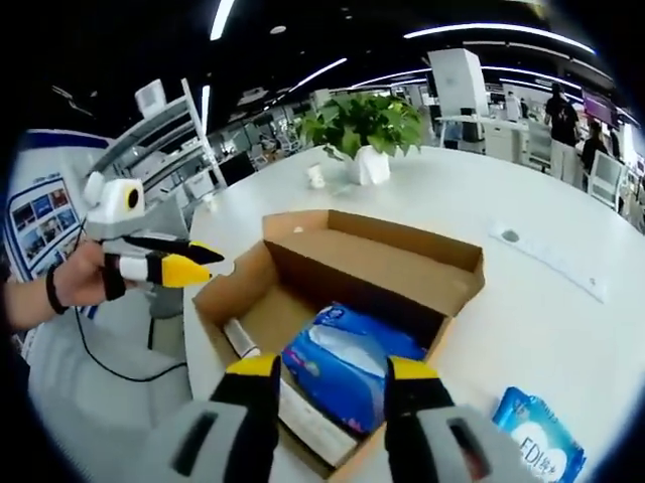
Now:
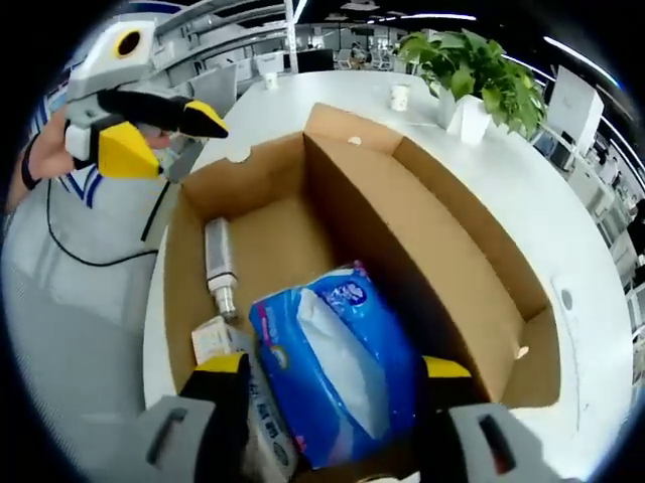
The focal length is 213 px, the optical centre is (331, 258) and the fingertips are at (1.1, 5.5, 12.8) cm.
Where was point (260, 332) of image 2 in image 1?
[293, 363]
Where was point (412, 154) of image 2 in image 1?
[342, 220]
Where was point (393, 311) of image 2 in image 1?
[367, 314]
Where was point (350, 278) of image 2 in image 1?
[332, 308]
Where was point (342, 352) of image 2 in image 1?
[349, 348]
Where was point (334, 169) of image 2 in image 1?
[294, 255]
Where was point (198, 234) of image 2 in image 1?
[221, 334]
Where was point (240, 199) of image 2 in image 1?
[239, 300]
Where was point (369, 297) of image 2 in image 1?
[347, 312]
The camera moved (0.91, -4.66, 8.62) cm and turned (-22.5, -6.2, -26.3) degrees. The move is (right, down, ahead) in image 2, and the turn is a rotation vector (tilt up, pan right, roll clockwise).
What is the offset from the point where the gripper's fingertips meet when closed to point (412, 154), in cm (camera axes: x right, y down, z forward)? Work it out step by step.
Same point in image 1: (342, 220)
Lens distortion: too large to triangulate
Estimated depth ≈ 26.1 cm
Right of the camera ≈ 11.5 cm
Down from the camera ≈ -14.9 cm
Offset = (right, down, depth) − fingertips = (11.5, -14.9, 26.1) − (1.1, 5.5, 12.8) = (10.4, -20.4, 13.3) cm
Would the fingertips close on that exact spot? no
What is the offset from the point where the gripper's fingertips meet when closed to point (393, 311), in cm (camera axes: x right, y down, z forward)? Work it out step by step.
Same point in image 1: (367, 314)
Lens distortion: small
Without the rotation = (367, 314) rotated by (22.5, 6.2, 26.3) degrees = (379, 247)
Disparity in y = 247 − 311 = -64 px
Pixels from centre = 247 − 258 = -11 px
Depth = (focal length × move down − pixels from centre × move ahead) / disparity = (213 × (-4.66) − (-11) × 8.62) / (-64) = (-992.58 − (-94.82)) / (-64) = -897.76 / (-64) = 14.0 cm
Right of the camera ≈ 4.3 cm
Down from the camera ≈ 3.7 cm
Offset = (right, down, depth) − fingertips = (4.3, 3.7, 14.0) − (1.1, 5.5, 12.8) = (3.2, -1.8, 1.2) cm
Would the fingertips close on that exact spot? no
